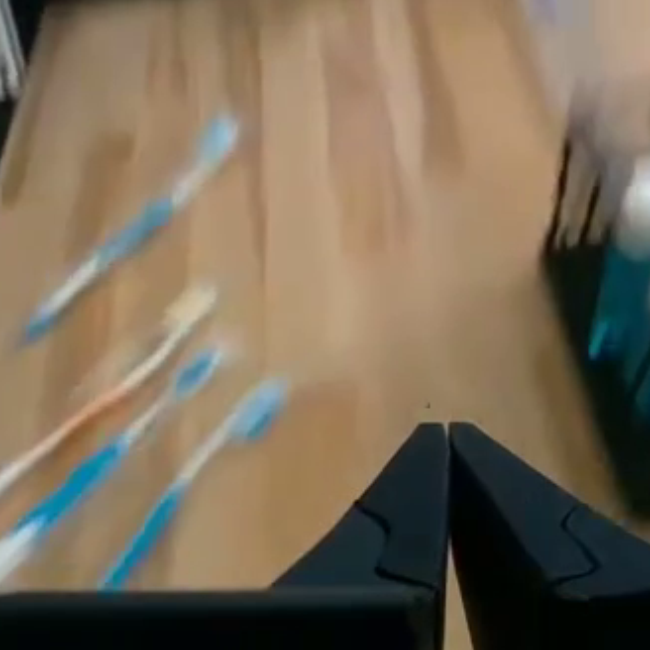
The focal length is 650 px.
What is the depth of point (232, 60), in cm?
47.6
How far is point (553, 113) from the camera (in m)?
0.41
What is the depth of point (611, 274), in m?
0.27
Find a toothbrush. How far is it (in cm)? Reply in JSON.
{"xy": [250, 419], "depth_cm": 31.4}
